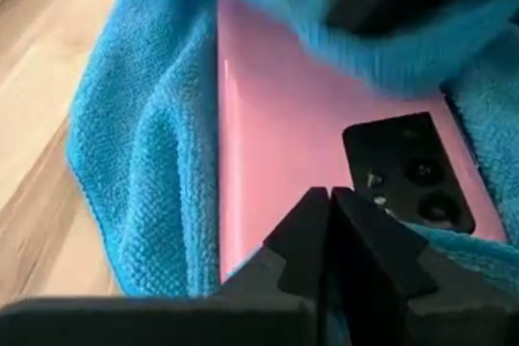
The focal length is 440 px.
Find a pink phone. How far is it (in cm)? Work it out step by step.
Pixel: (315, 133)
Edge pixels: (220, 136), (448, 106)
Size in the image = sqrt((448 - 220)**2 + (136 - 106)**2) = 230 px
Actual size ~ 6.9 cm
Distance = focal length * actual size / size in the image = 440 * 6.9 / 230 = 13.2 cm
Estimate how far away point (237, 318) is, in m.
0.04
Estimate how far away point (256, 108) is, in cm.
13.5
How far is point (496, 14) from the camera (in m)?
0.14
